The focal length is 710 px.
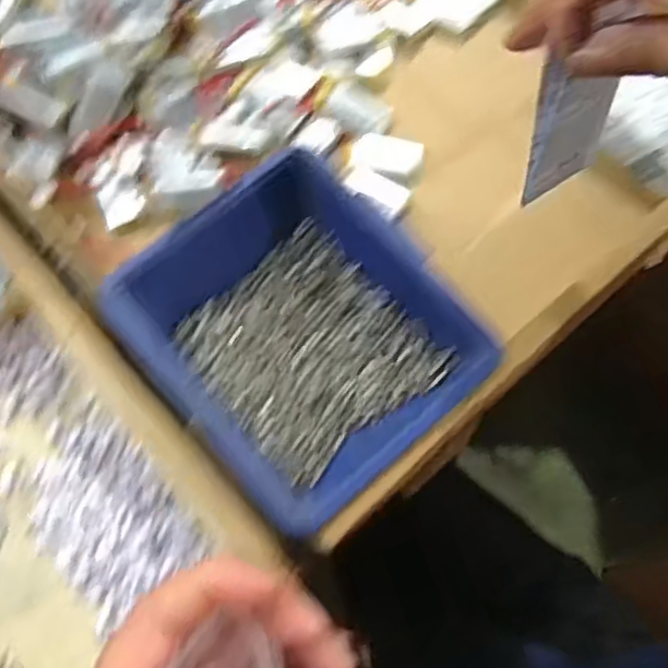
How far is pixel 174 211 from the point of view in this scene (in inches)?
15.09

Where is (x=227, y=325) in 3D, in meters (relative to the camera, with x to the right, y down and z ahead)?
(-0.052, -0.004, 0.348)

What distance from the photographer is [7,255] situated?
32.2 cm

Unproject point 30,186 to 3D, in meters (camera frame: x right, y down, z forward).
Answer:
(-0.156, -0.076, 0.366)

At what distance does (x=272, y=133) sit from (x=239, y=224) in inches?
2.68

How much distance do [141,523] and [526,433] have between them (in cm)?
84.8

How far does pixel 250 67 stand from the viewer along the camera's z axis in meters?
0.398

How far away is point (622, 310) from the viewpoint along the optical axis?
0.950 meters

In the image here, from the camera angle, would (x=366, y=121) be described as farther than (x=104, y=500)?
Yes

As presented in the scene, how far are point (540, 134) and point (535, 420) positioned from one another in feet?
2.820

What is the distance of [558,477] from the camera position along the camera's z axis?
1071 millimetres

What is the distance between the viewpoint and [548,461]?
3.524 ft

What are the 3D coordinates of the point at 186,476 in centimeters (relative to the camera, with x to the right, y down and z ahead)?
(-6.5, 6.3, 31.2)

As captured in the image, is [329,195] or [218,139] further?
[218,139]

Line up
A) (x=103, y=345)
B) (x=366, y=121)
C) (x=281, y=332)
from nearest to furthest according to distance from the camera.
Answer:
(x=103, y=345) < (x=281, y=332) < (x=366, y=121)

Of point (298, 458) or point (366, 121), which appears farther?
point (366, 121)

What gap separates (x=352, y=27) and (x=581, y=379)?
74.3cm

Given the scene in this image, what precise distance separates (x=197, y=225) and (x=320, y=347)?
0.083 meters

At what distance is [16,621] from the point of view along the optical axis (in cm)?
31.5

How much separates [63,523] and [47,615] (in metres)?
0.040

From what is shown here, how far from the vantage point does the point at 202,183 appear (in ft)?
1.243

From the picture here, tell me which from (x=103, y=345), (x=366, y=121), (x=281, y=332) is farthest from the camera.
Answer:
(x=366, y=121)

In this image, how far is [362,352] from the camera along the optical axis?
346 mm
